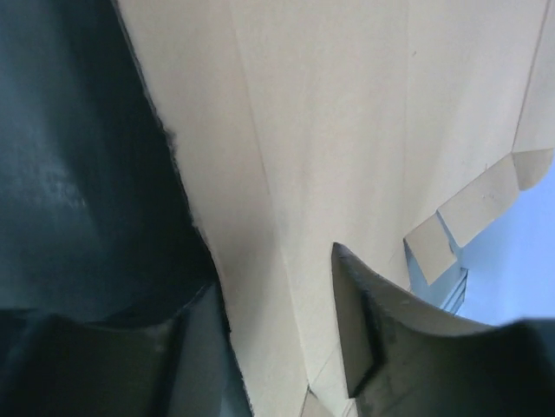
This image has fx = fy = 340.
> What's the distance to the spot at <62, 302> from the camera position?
The spot at <62, 302> sits about 0.099 m away.
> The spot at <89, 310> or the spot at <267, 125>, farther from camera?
That would be the spot at <267, 125>.
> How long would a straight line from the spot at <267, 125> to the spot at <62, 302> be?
Roughly 0.097 m.
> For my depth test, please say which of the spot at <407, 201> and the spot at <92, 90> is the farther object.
It's the spot at <407, 201>.
